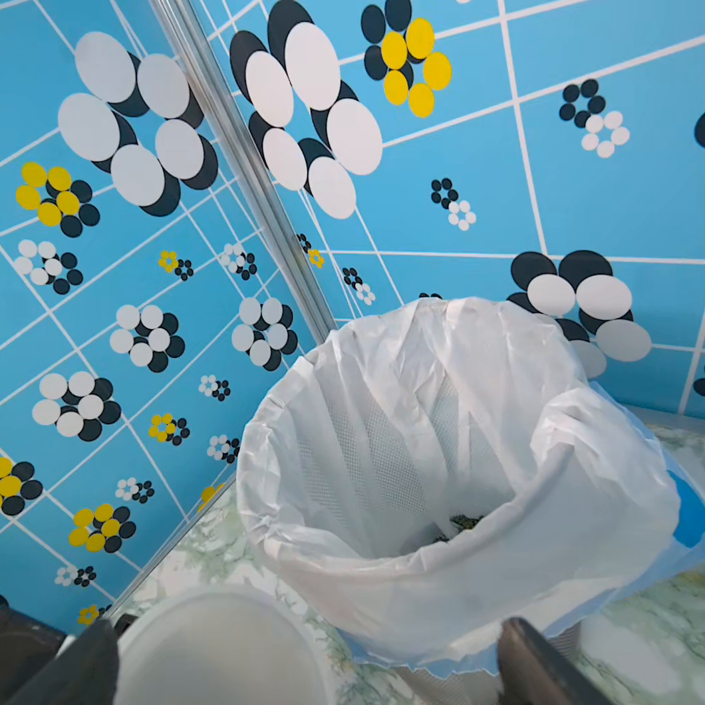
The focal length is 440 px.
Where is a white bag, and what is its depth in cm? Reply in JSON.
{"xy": [324, 388], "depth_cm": 39.9}
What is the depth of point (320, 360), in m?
0.39
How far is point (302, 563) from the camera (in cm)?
24.2
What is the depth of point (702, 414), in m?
0.51
